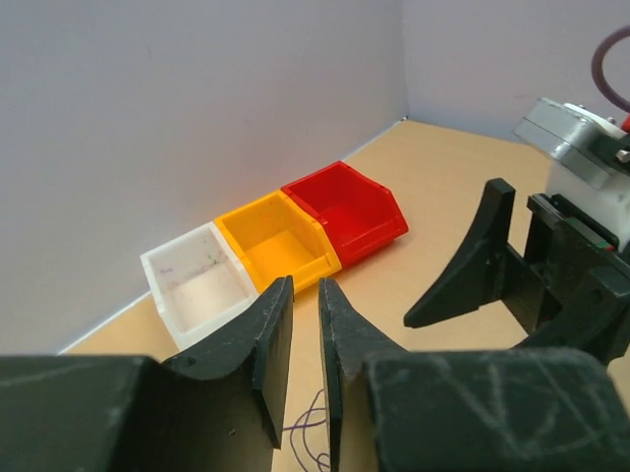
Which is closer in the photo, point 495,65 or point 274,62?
point 274,62

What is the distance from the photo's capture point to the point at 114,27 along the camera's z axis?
1.615 ft

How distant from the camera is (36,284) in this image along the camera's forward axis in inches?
21.10

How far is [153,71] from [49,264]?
297 mm

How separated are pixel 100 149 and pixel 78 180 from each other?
0.050 metres

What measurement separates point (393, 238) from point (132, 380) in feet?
1.885

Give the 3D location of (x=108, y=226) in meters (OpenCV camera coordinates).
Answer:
(-0.297, -0.014, 0.573)

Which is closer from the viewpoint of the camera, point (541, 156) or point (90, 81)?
point (90, 81)

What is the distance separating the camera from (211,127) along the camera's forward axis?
62.6 cm

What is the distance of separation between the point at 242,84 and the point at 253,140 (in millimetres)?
93

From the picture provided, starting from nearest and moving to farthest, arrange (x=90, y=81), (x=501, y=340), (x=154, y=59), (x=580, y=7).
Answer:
(x=501, y=340) → (x=90, y=81) → (x=154, y=59) → (x=580, y=7)

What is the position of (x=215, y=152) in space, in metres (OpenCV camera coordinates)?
(-0.161, -0.136, 0.647)

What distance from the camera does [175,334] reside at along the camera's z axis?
496mm

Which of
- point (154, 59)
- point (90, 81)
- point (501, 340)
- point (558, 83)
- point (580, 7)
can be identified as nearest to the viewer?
point (501, 340)

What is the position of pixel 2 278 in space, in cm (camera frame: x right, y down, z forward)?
(-39.8, 5.4, 50.7)

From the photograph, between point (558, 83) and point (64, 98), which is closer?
point (64, 98)

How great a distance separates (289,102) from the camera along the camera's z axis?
709mm

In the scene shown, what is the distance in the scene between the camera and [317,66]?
723 millimetres

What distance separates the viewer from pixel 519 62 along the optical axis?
2.328 feet

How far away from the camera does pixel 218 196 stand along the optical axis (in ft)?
2.231

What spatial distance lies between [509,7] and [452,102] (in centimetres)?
20.9

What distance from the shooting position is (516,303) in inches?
11.09

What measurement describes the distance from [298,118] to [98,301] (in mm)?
455
